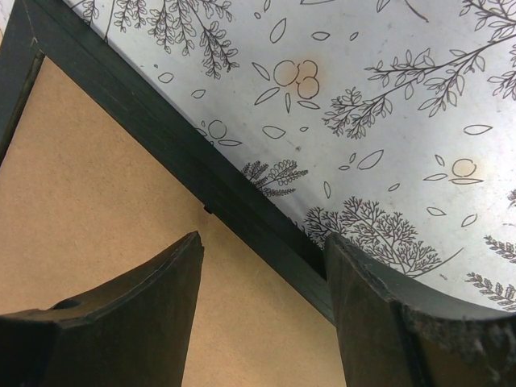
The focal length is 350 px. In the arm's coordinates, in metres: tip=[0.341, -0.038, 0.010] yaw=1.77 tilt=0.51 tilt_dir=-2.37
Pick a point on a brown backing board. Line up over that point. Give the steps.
Brown backing board: at (89, 207)
Going straight down, the gripper lands at: (264, 236)
Gap right in the picture: about -0.094 m
Gap up in the picture: about 0.001 m
Picture right, in the arm's axes = (cos(yaw), sin(yaw)) = (cos(1.77), sin(1.77)) = (-0.198, 0.980)
Picture up, in the arm's axes = (-sin(yaw), cos(yaw)) = (-0.980, -0.198)
Move = gap right * picture right + gap up * picture up = -0.094 * (-0.198, 0.980) + 0.001 * (-0.980, -0.198) = (0.018, -0.092) m
Target = tip + move = (0.341, -0.038) + (0.018, -0.092) = (0.359, -0.130) m
Length of the move = sqrt(0.018^2 + (-0.092)^2) = 0.094 m
Lined up before moving (within 0.02 m)? 0.094 >= 0.02, so no
